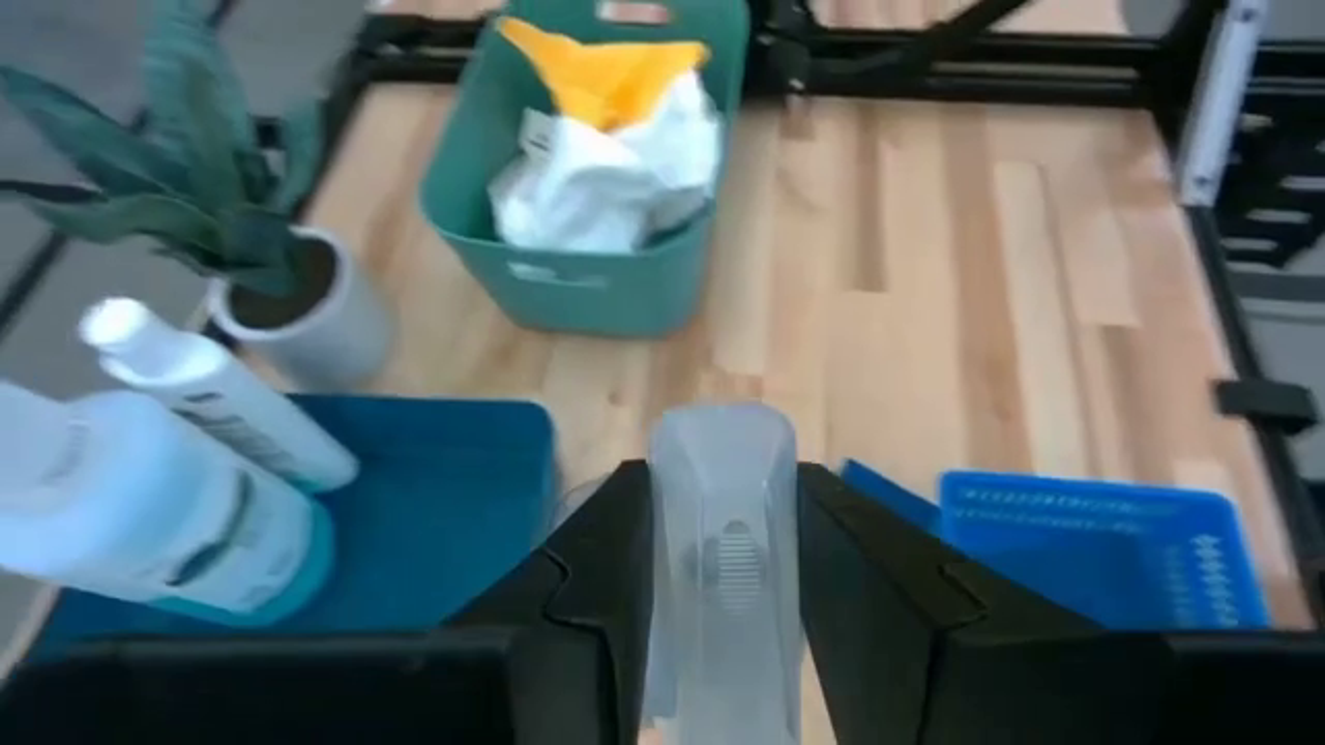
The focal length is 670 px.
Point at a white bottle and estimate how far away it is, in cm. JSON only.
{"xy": [162, 361], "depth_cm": 31.9}
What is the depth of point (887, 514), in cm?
8.4
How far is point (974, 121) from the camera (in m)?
0.586
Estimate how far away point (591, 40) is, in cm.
55.2
